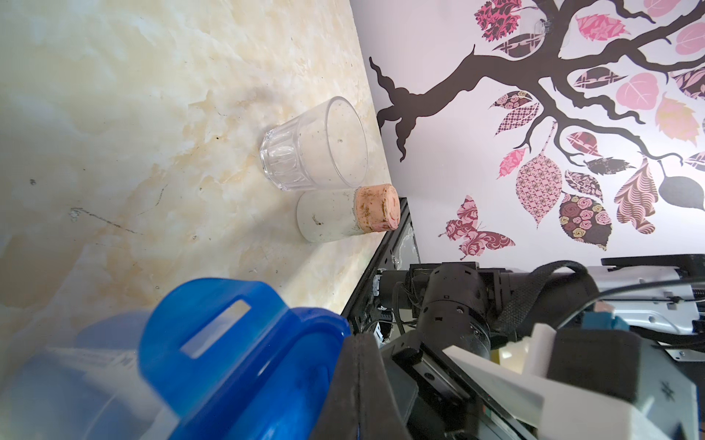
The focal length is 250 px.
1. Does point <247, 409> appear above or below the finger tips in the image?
Below
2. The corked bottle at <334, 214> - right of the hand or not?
No
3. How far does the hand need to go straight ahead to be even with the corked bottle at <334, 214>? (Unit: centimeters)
18.3
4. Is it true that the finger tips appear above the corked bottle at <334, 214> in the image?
No
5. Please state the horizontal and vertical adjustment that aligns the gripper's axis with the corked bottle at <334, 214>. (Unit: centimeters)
2.4 left; 4.0 down
